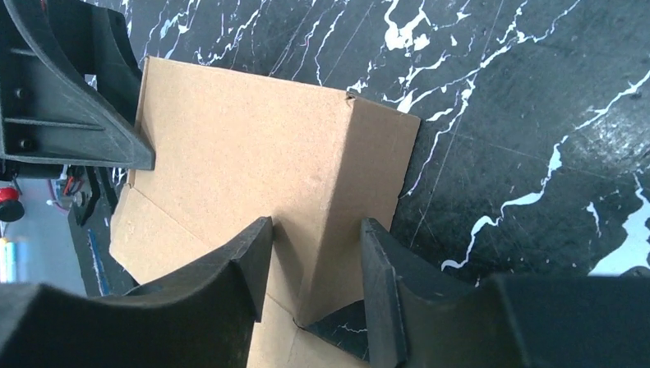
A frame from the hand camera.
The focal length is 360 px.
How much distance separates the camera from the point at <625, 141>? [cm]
11.4 cm

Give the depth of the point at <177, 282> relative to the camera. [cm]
7.9 cm

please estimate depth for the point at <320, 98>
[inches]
5.3 in

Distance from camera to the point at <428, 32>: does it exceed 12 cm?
yes

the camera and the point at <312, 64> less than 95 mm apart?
no

